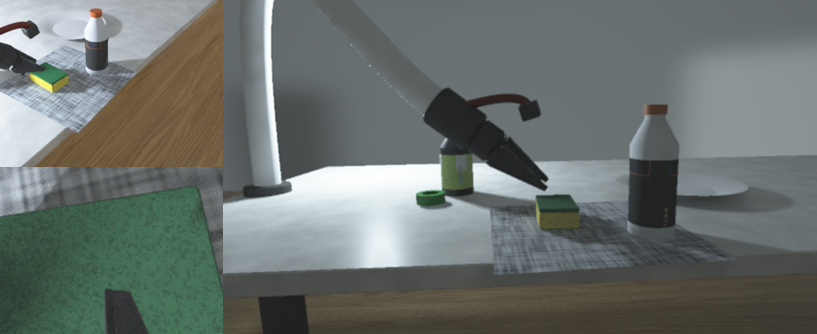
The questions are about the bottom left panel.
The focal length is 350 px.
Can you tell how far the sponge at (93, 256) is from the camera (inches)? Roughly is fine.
5
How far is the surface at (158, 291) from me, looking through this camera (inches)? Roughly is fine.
5
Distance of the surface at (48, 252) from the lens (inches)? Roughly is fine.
5
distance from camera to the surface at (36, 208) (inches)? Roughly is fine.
7
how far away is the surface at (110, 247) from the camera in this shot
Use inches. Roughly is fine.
5
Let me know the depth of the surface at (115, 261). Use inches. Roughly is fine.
5
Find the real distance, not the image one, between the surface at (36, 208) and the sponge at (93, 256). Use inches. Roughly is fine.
2
